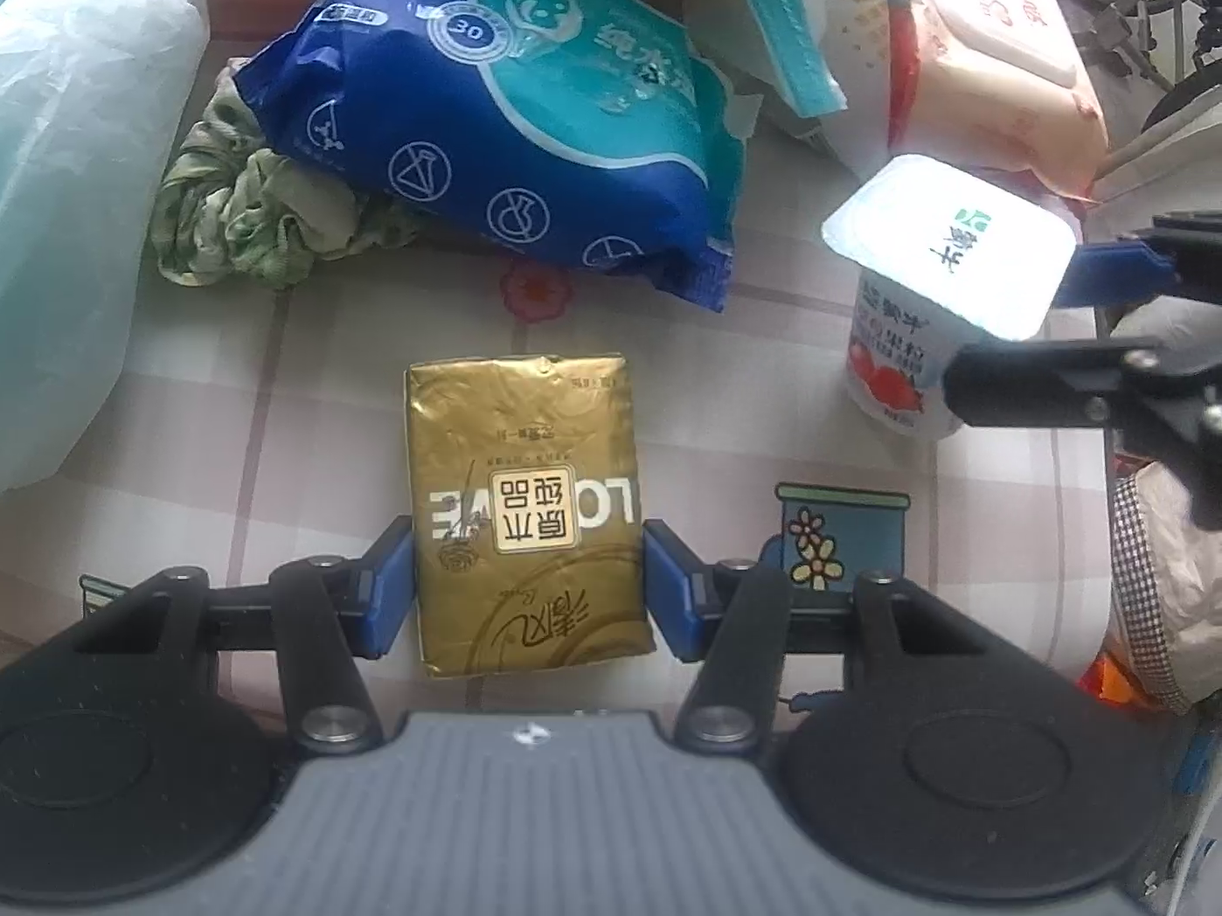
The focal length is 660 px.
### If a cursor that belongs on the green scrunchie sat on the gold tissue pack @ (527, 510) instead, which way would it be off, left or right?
right

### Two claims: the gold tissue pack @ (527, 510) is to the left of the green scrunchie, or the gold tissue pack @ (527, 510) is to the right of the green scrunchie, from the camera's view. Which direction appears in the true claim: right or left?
right

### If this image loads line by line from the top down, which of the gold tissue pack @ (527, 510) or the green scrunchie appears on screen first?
the green scrunchie

